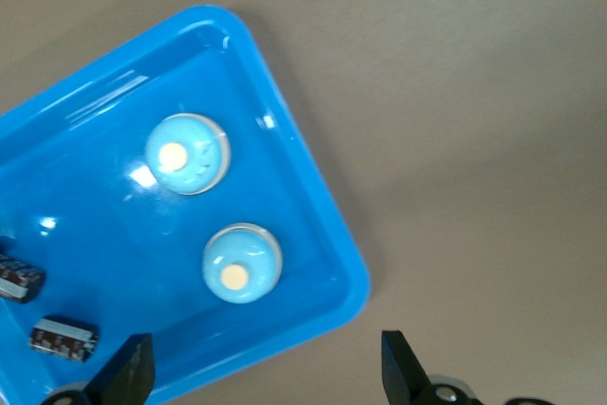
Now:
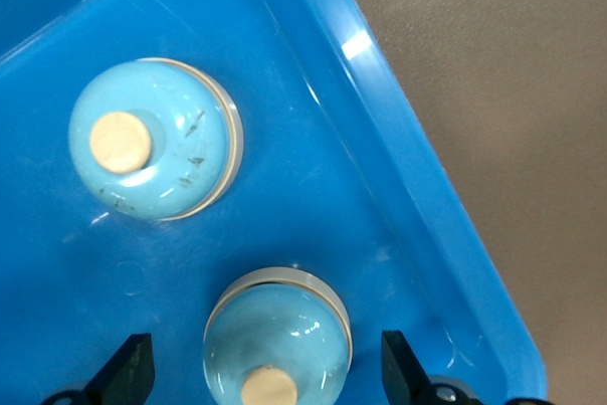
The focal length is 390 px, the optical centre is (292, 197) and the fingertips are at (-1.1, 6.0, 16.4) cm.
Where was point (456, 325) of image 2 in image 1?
[330, 257]
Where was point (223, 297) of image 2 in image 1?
[215, 236]
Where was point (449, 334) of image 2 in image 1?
[330, 263]
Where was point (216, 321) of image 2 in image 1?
[211, 245]
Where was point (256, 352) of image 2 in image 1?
[229, 258]
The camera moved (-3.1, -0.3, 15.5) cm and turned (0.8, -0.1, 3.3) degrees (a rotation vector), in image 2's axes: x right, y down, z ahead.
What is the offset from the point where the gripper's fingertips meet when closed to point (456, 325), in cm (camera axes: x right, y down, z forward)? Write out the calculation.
Match in image 1: (330, 257)
Lens distortion: small
Corrected for the turn = (330, 257) rotated by (-0.8, 0.1, -3.3) degrees = (334, 260)
Parallax in x = 334 - 456 = -122 px
Pixels from centre = 334 - 292 = 42 px
Depth = (focal length * move right - pixels from centre * move ahead) / parallax = (390 * (-3.1) - 42 * 15.5) / (-122) = (-1209 - 651) / (-122) = -1860 / (-122) = 15.2 cm
Right of the camera = (x - centre x) * depth / focal length = (456 - 292) * 15.2 / 390 = 6.4 cm
Down from the camera = (y - centre y) * depth / focal length = (325 - 197) * 15.2 / 390 = 5.0 cm
Offset = (right, down, depth) - fingertips = (6.4, 5.0, 15.2) - (-1.1, 6.0, 16.4) = (7.5, -1.0, -1.2) cm
Between the fingers? no
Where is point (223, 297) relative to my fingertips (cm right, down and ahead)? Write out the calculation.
Match in image 1: (215, 236)
Lens distortion: small
Corrected for the turn = (215, 236) rotated by (-0.8, 0.1, -3.3) degrees = (218, 246)
Parallax in y = 246 - 297 = -51 px
Pixels from centre = 246 - 197 = 49 px
Depth = (focal length * move down - pixels from centre * move ahead) / parallax = (390 * (-0.3) - 49 * 15.5) / (-51) = (-117 - 759.5) / (-51) = -876.5 / (-51) = 17.2 cm
Right of the camera = (x - centre x) * depth / focal length = (223 - 292) * 17.2 / 390 = -3.0 cm
Down from the camera = (y - centre y) * depth / focal length = (297 - 197) * 17.2 / 390 = 4.4 cm
Offset = (right, down, depth) - fingertips = (-3.0, 4.4, 17.2) - (-1.1, 6.0, 16.4) = (-1.9, -1.6, 0.8) cm
Between the fingers? maybe
